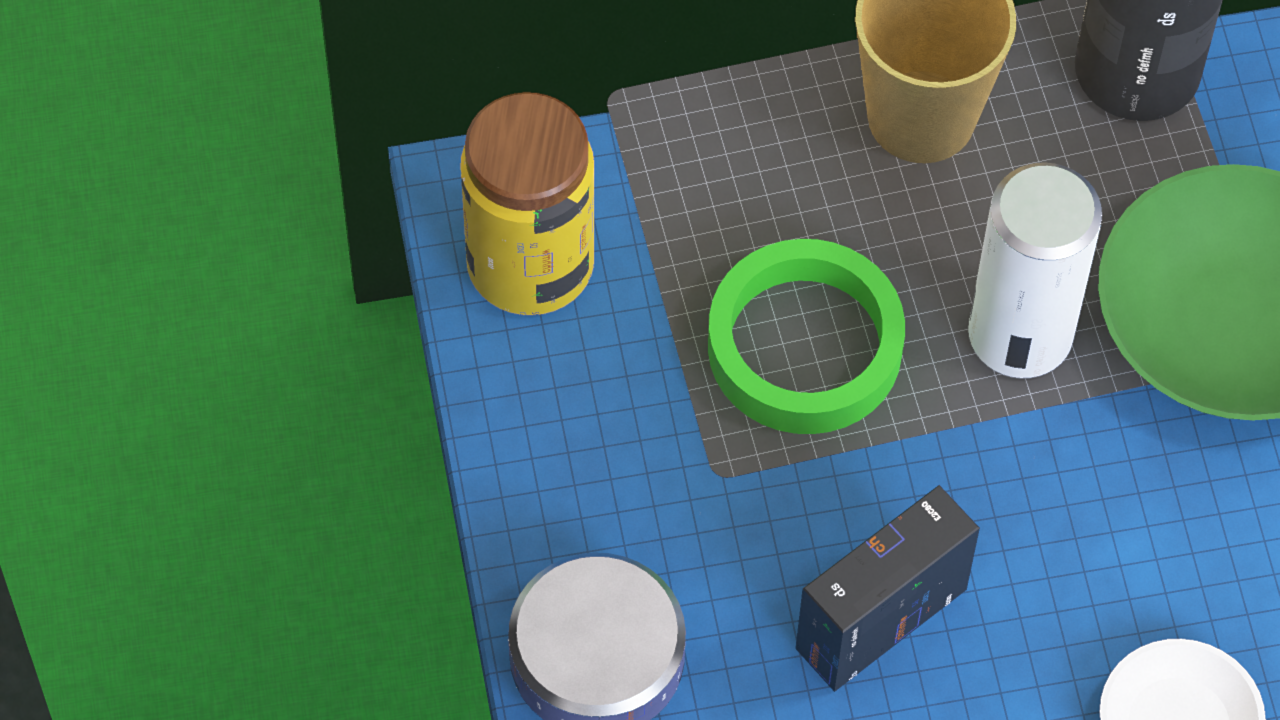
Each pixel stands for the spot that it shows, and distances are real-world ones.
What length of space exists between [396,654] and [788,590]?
0.846 m

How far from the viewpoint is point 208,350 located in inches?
111.26

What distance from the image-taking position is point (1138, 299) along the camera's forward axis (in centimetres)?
197.7

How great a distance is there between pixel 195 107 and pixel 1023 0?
0.656 m

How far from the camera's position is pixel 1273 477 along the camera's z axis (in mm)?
1945

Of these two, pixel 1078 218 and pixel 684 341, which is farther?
pixel 684 341

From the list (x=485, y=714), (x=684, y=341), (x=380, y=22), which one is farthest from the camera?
(x=485, y=714)

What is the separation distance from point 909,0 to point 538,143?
9.05 inches

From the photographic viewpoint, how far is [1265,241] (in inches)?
78.55

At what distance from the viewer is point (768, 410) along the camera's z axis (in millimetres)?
1939

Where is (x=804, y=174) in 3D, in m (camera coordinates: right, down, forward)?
(0.085, -0.096, 2.021)

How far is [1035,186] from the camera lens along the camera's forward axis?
186.5 cm

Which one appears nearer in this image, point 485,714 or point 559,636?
point 559,636

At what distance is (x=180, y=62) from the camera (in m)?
2.935

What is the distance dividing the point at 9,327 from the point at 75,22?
262mm

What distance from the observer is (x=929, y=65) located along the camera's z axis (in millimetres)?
2040

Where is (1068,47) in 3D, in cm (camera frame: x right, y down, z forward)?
(22.6, -16.5, 205.7)
